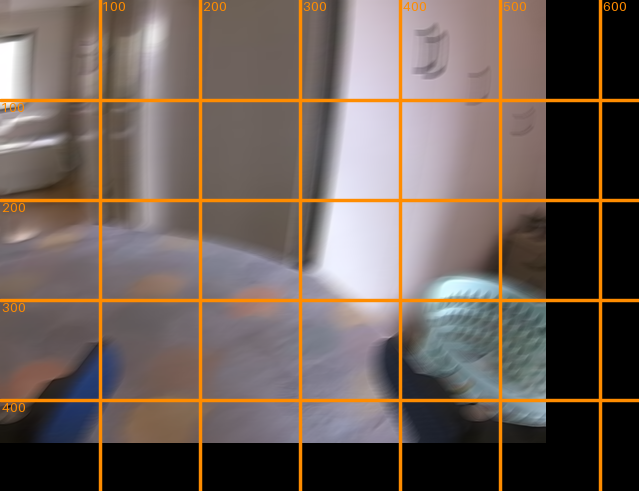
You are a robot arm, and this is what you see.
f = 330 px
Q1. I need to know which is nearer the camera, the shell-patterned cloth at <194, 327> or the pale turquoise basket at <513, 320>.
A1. the shell-patterned cloth

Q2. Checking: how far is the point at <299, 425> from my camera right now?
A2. 6.9 inches

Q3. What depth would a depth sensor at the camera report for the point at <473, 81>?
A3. 36.5 inches

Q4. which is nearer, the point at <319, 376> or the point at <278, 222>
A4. the point at <319, 376>

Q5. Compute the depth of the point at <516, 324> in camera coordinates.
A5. 15.6 inches

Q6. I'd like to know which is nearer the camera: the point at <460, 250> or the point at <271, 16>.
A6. the point at <271, 16>

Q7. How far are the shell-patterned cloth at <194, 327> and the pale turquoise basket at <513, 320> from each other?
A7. 18.5 inches

